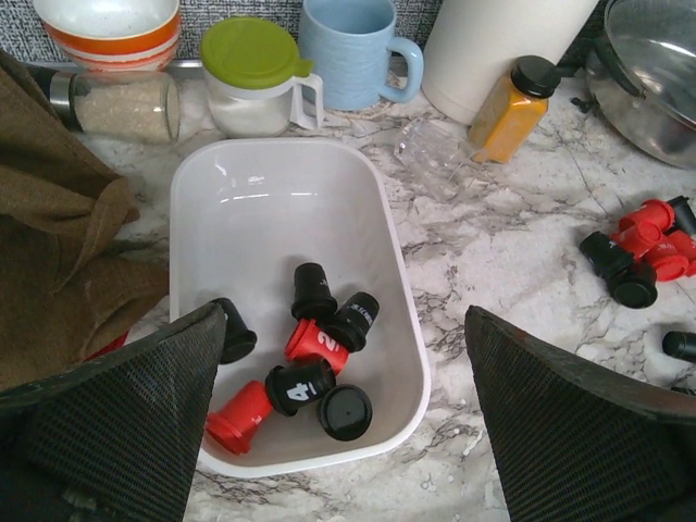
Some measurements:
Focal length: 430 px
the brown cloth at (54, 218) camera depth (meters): 0.28
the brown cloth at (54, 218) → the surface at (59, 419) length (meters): 0.26
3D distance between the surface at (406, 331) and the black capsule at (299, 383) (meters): 0.08
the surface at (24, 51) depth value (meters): 0.43
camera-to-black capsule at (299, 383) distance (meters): 0.29
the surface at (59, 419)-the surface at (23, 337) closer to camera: surface at (59, 419)
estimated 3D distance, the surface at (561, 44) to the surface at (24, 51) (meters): 0.53
